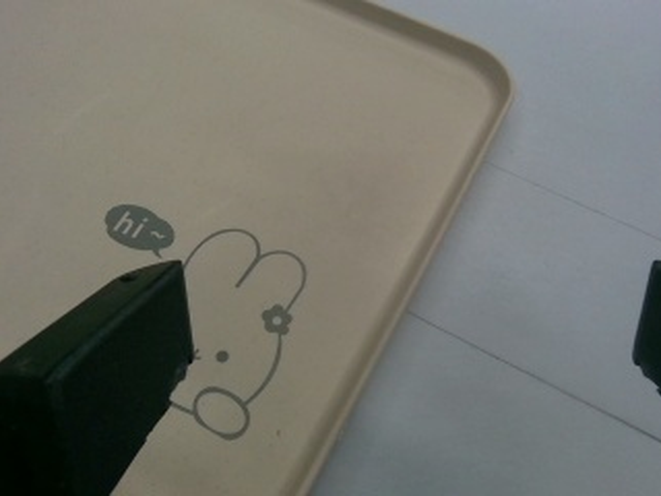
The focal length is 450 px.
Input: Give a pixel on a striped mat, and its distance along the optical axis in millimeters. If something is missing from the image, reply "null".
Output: null
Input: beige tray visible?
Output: yes
